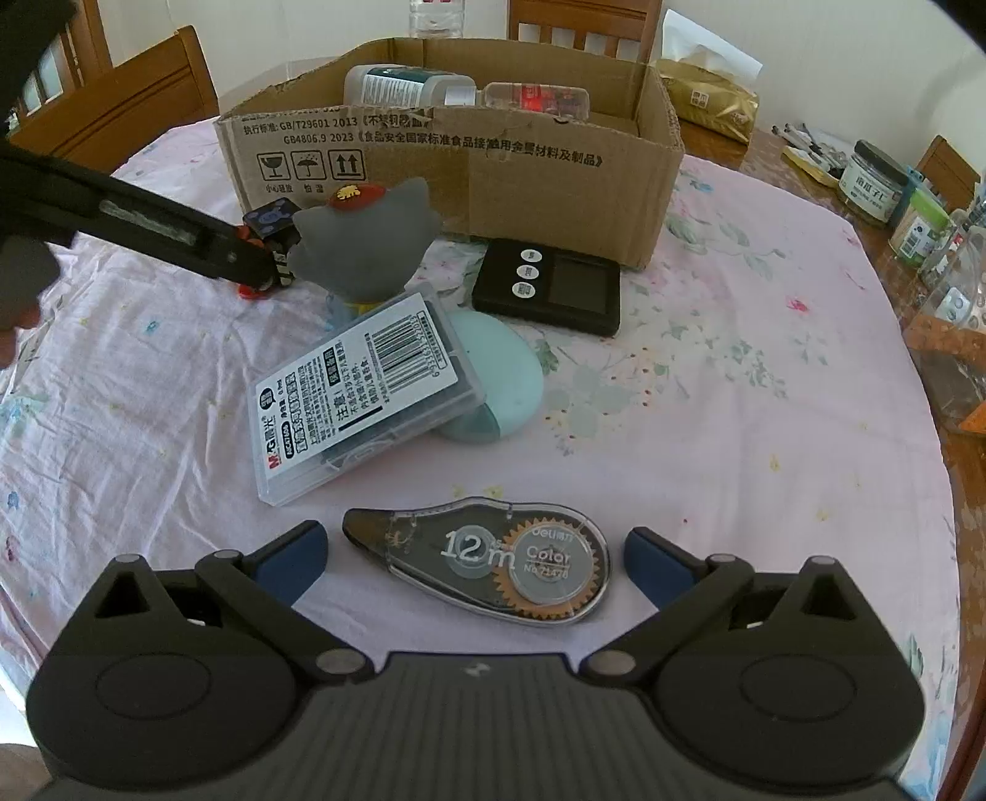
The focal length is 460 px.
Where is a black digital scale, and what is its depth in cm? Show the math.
Position in the image: (529, 282)
Endpoints: (479, 272), (619, 299)
Span in the image = sqrt((619 - 479)^2 + (299 - 272)^2) = 143 px
Real span ≈ 6.8 cm
Depth = focal length * real span / span in the image = 460 * 6.8 / 143 = 21.9 cm
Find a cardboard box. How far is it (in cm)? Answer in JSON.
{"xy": [586, 187], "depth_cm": 19.0}
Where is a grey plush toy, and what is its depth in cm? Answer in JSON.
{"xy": [364, 243], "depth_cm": 15.0}
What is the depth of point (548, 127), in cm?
16.9
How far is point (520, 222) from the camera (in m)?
0.217
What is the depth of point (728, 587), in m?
0.074
